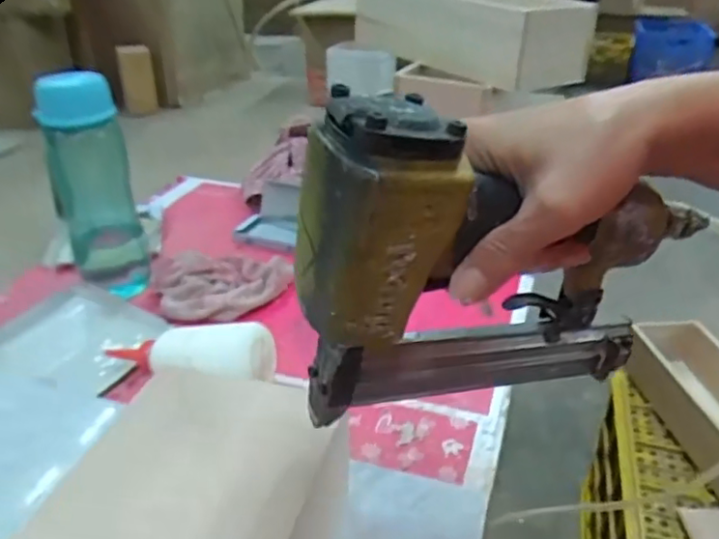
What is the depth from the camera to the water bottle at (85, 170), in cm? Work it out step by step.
Edge pixels: (66, 71), (119, 296)
Real size across the line of sight ~ 24.5 cm
Size in the image = sqrt((119 - 66)**2 + (296 - 71)**2) = 231 px
Focal length ~ 630 px
Depth = focal length * real size / size in the image = 630 * 24.5 / 231 = 66.8 cm
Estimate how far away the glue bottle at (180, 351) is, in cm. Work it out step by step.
Edge pixels: (104, 350), (276, 365)
Real size across the line of sight ~ 14.7 cm
Size in the image = sqrt((276 - 104)**2 + (365 - 350)**2) = 173 px
Depth = focal length * real size / size in the image = 630 * 14.7 / 173 = 53.5 cm
